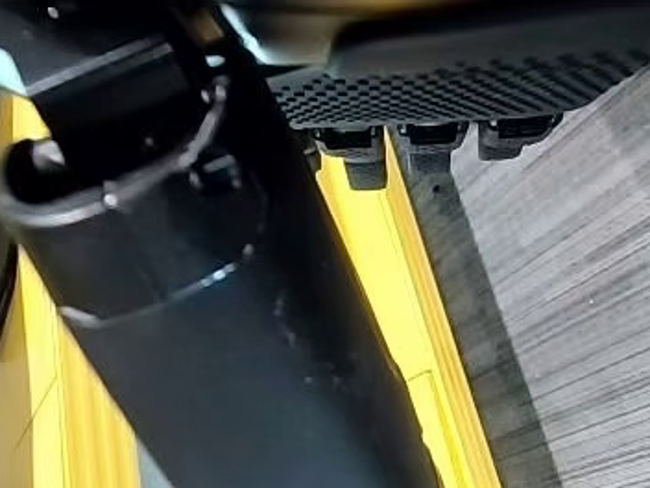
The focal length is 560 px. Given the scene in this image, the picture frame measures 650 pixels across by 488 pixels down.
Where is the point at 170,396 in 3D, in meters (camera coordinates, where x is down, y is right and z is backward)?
(0.017, -0.017, -0.061)

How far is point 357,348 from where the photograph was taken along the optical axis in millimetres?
65

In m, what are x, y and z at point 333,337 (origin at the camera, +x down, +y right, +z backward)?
(0.011, 0.001, -0.062)

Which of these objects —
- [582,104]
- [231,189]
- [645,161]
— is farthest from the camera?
[645,161]

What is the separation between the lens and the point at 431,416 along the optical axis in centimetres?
62.9

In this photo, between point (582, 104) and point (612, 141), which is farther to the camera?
point (612, 141)

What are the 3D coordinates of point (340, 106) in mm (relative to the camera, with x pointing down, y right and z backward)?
(-19, 3, -82)

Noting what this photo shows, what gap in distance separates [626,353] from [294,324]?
2.250 ft

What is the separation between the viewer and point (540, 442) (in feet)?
2.29

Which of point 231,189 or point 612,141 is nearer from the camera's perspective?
point 231,189

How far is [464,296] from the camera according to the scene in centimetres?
83.7

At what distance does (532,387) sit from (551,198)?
257 mm

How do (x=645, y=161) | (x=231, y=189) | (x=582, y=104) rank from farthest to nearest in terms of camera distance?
(x=645, y=161), (x=582, y=104), (x=231, y=189)

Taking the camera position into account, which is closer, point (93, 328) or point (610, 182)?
point (93, 328)

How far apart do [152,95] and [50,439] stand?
1.457 ft

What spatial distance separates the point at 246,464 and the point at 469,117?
0.06 m

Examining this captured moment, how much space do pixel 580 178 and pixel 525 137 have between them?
0.65 meters

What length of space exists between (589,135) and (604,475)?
42.8 cm

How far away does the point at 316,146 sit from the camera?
0.14 m

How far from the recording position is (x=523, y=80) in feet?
0.22

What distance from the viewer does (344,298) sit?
6.4 centimetres

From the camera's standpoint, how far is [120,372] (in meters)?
0.06

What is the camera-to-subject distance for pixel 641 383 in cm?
60.6
